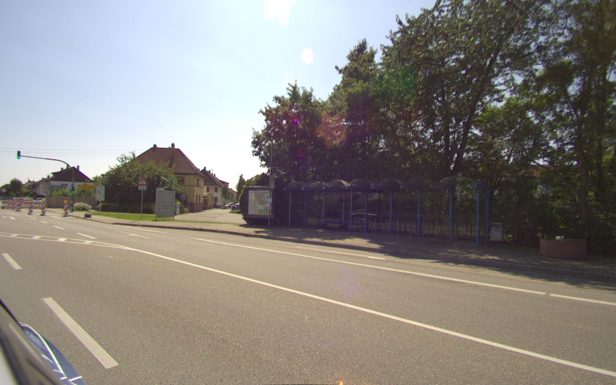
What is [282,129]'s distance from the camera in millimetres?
19694

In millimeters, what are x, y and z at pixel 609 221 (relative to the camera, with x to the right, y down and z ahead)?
(10622, 1030, 11105)

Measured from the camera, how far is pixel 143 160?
5907cm

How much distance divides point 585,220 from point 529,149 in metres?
3.84

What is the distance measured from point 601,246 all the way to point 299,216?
14.6m

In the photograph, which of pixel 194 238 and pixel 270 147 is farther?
pixel 270 147

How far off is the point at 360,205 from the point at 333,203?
75.8 inches

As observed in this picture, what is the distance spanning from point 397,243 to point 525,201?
6.02m

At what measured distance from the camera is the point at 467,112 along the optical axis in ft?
37.8

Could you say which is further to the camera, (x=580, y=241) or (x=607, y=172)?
(x=607, y=172)

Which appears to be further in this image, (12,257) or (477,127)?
(477,127)

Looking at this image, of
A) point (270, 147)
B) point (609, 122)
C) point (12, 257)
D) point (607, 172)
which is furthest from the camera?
point (270, 147)

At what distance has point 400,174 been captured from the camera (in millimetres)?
16710

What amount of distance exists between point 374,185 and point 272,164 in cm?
647

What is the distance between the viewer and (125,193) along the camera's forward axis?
45.5 m

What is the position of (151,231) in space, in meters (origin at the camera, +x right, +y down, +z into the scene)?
(-8.56, 2.19, 18.06)

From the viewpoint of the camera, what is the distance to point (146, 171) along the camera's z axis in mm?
46526

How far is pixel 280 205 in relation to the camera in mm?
20745

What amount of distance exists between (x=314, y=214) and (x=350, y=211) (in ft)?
7.79

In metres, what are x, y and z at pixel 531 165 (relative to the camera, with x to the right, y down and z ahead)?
(9.84, -1.08, 13.81)

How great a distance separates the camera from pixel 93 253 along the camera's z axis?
29.4 ft

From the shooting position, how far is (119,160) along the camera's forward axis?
4890 centimetres

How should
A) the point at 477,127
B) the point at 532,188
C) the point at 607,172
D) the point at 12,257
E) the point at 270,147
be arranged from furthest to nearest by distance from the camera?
the point at 270,147
the point at 477,127
the point at 532,188
the point at 607,172
the point at 12,257
